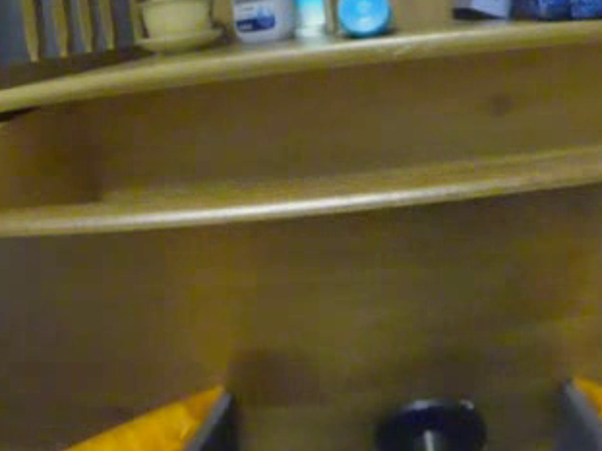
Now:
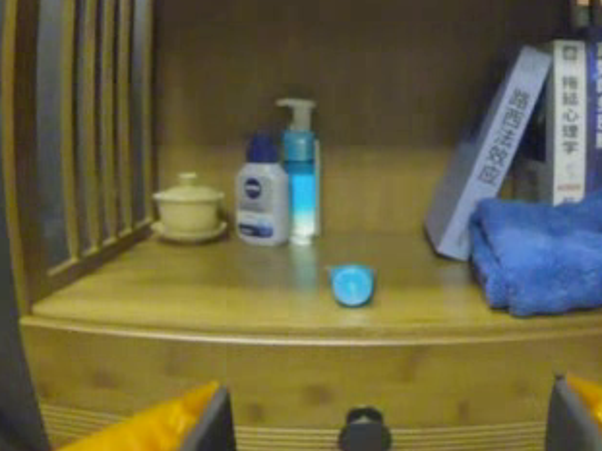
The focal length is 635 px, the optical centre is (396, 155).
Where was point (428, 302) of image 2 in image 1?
[464, 30]
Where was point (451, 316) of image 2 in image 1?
[500, 31]
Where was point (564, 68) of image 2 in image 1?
out of view
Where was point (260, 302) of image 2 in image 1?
[252, 53]
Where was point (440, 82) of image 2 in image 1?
out of view
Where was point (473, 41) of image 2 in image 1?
out of view
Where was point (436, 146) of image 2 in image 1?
out of view
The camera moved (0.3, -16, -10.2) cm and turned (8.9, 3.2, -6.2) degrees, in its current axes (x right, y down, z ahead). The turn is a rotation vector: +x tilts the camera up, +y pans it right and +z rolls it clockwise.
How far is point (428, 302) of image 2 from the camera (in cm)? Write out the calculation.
Same point in image 1: (464, 30)
Lens distortion: too large to triangulate
Depth by eye ~ 50.0 cm
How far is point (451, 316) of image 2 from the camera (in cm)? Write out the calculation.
Same point in image 1: (500, 31)
Lens distortion: too large to triangulate
Depth by eye ~ 46.7 cm
